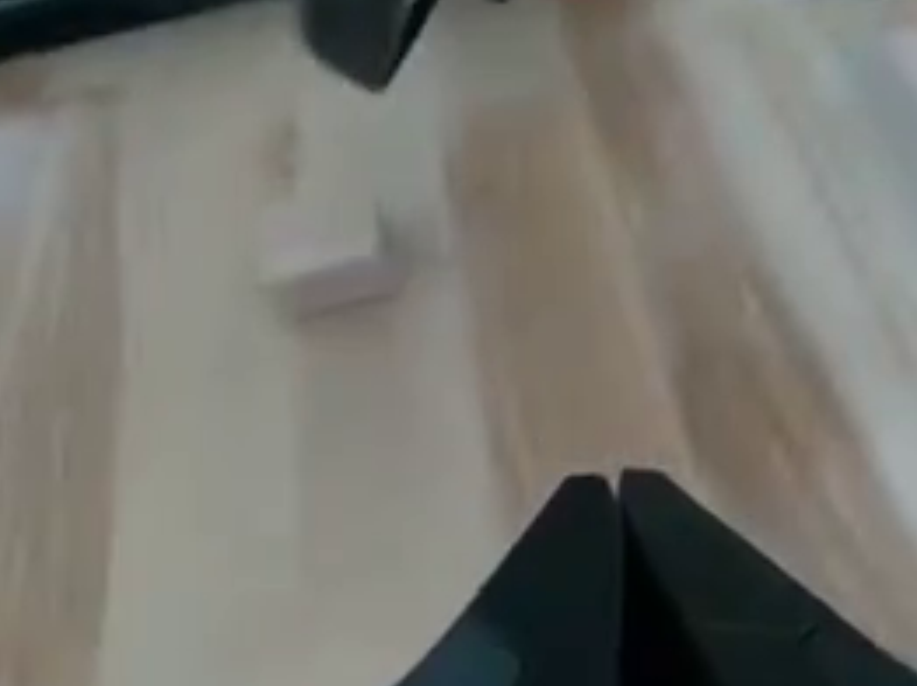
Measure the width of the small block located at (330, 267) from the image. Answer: Something like 1.5 inches.
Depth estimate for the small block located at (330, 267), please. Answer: Around 11.5 inches.
